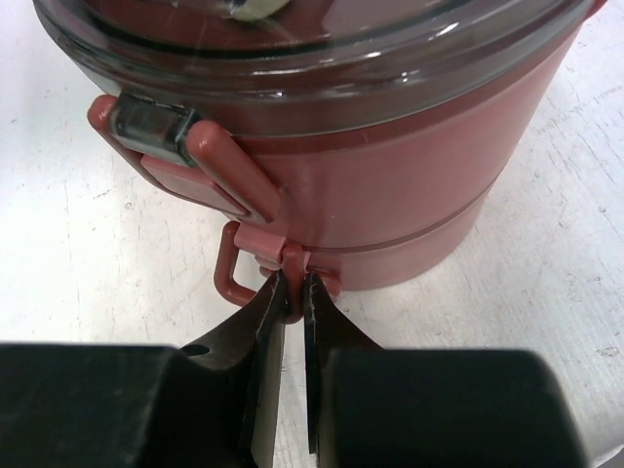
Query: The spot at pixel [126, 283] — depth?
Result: Around 22 centimeters.
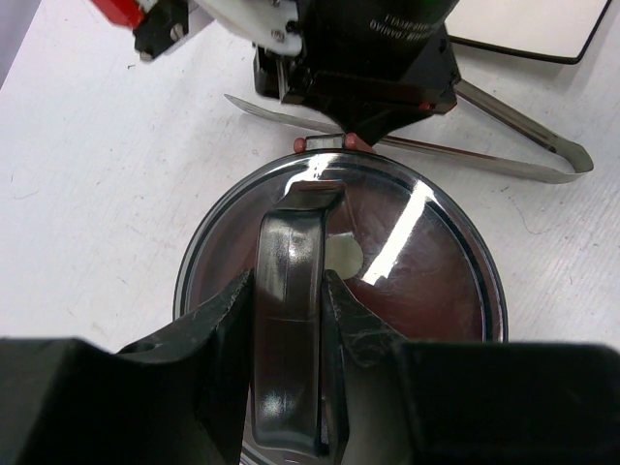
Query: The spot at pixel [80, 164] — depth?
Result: Around 40 centimeters.
